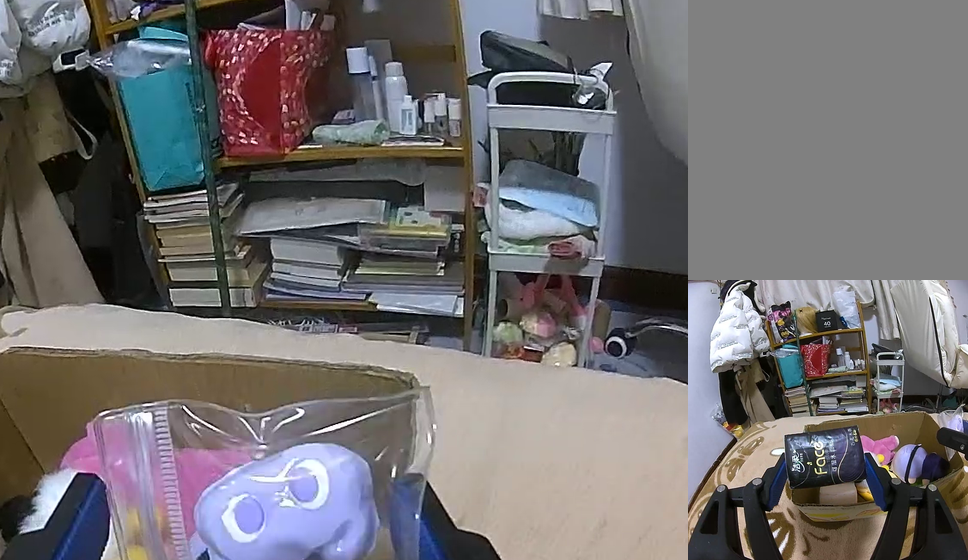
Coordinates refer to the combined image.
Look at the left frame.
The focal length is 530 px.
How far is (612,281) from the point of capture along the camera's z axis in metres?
1.208

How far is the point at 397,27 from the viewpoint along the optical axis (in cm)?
107.7

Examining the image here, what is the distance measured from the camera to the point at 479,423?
33.7cm

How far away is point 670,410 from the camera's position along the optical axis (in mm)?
328

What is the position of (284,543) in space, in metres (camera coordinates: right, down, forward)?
(-0.012, 0.057, 0.105)

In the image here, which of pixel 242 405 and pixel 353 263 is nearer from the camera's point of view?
pixel 242 405

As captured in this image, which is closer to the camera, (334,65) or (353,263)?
(334,65)

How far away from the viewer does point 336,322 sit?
115.0 centimetres

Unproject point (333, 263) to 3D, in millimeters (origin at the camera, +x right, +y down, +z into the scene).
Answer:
(-22, -35, 1088)

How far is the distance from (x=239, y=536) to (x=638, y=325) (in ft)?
3.728

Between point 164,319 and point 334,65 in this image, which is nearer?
point 164,319

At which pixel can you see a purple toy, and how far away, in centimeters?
(277, 516), 10.6 centimeters

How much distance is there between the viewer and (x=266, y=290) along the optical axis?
113.0cm

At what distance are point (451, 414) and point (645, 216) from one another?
1.060m

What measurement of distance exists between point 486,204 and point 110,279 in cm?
88.0

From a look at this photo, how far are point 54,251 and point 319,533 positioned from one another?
1.142m

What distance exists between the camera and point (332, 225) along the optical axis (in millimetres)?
1066

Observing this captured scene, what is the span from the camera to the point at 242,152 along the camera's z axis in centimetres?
99.4
